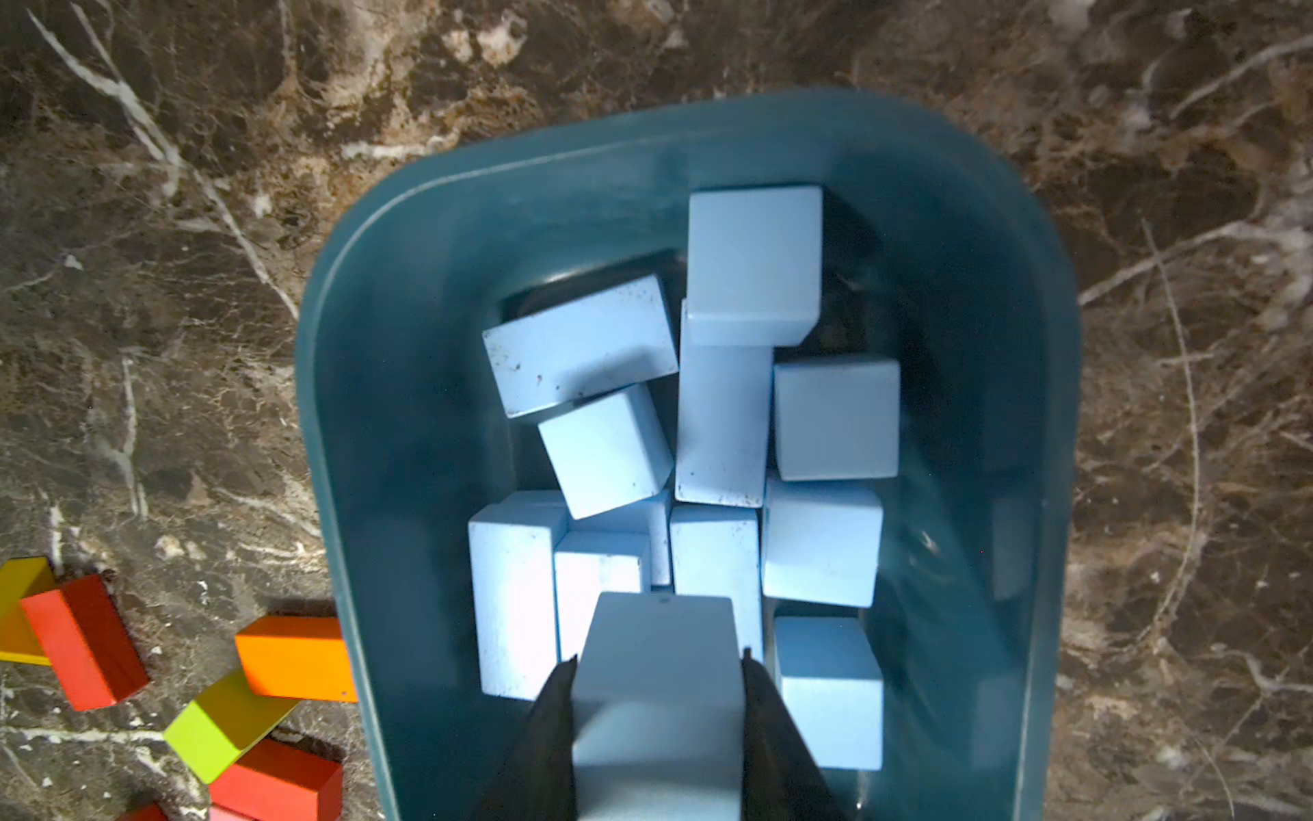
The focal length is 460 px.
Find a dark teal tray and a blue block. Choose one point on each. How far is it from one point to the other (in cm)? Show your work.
Dark teal tray: pixel (508, 215), depth ≈ 11.2 cm
Blue block: pixel (836, 397), depth ≈ 12.3 cm
Offset across the image ≈ 9.4 cm
Depth offset = 12.3 − 11.2 = 1.1 cm
Distance = √(offset across the image² + depth offset²) = √(9.4² + 1.1²) = 9.5 cm
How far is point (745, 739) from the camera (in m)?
0.08
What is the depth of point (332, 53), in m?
0.16
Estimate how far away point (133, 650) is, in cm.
23.5
